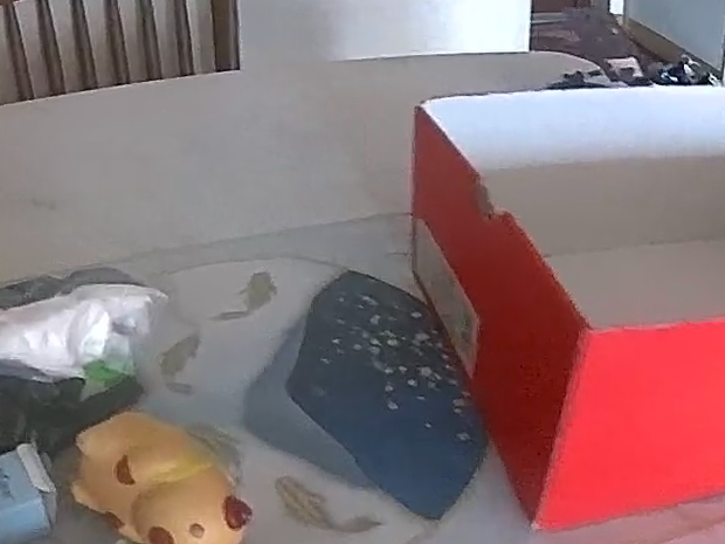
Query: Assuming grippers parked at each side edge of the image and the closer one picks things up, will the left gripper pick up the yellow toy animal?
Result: yes
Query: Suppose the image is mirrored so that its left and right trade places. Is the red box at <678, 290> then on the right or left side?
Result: left
